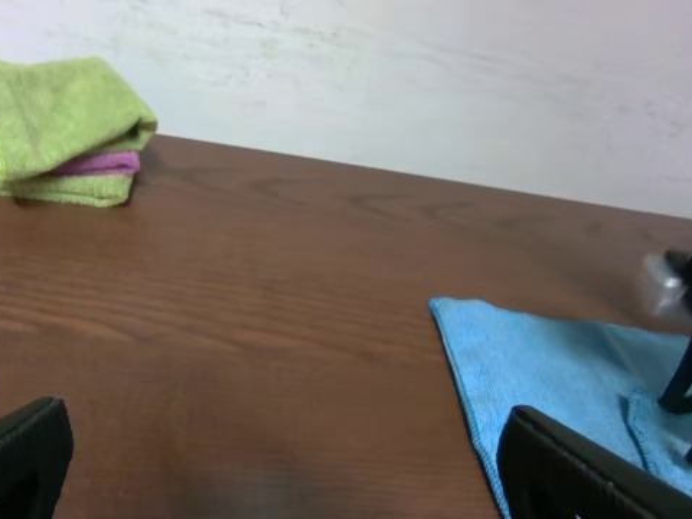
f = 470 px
1. Does reaching the blue cloth at <581, 369> mean moving the hand left or right?
Right
2. How far are the fingers' ends from the green cloth at <100, 189>?
388 millimetres
3. From this vantage point, how far off is the blue cloth at <581, 369>?
381 millimetres
